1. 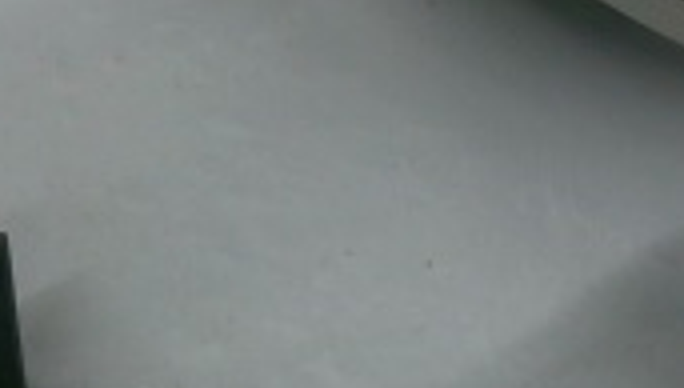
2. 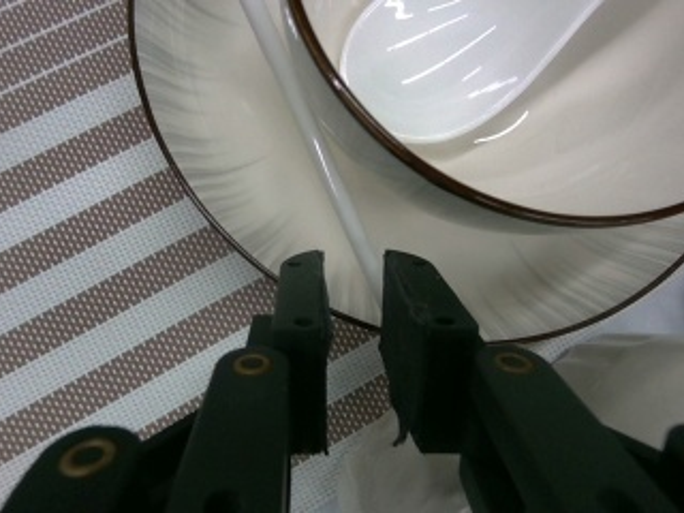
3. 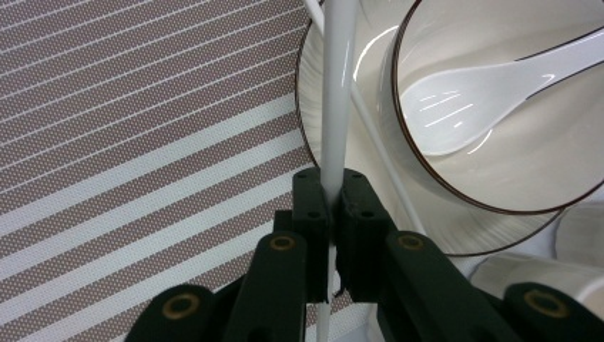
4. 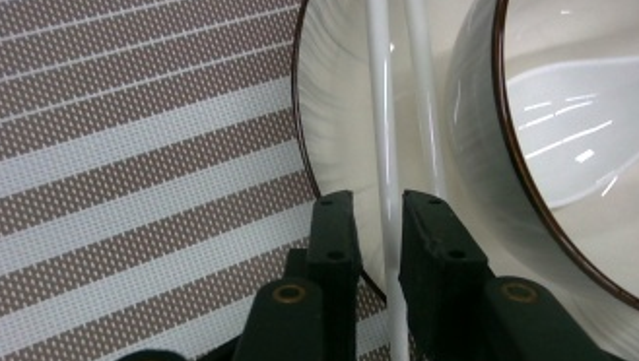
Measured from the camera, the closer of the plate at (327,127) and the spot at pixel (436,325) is the spot at pixel (436,325).
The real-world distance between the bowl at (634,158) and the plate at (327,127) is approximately 9.4 cm.
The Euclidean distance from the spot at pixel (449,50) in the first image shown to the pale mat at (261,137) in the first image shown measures 2.7 cm.
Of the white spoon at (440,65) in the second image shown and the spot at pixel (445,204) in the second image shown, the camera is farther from the white spoon at (440,65) in the second image shown.
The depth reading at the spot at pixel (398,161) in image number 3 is 15.3 cm.
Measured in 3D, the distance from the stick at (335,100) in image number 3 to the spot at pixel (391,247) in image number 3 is 3.8 cm.
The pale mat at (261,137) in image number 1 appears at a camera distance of 11.1 cm.
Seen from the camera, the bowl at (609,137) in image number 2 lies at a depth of 13.1 cm.
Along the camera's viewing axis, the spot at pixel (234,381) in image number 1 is 10.1 cm out.
